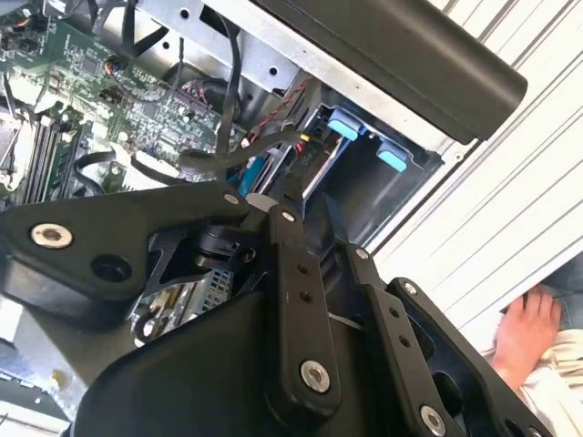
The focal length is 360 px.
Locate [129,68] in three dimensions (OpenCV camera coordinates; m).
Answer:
(-0.138, -0.128, 0.306)

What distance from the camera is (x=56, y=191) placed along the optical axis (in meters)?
0.36

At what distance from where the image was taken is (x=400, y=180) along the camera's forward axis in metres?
0.22

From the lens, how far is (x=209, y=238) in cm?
10.2

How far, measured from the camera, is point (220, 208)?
10.2 centimetres

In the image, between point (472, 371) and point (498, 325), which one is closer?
point (472, 371)

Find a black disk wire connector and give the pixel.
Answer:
(307,150)

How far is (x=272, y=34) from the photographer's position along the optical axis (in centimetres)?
15.1

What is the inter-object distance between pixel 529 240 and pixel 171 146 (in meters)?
0.40

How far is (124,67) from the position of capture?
0.986ft

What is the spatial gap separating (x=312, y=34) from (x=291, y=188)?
67 millimetres

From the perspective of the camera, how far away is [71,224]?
70mm

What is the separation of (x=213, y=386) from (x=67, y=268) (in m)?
0.03

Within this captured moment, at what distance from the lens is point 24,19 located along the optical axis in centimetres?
28.8

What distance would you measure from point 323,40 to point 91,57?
24.7 centimetres

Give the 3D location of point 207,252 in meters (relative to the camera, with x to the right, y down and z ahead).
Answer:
(-0.024, 0.010, 0.105)

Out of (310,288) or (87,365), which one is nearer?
(87,365)

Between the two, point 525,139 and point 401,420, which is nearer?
point 401,420
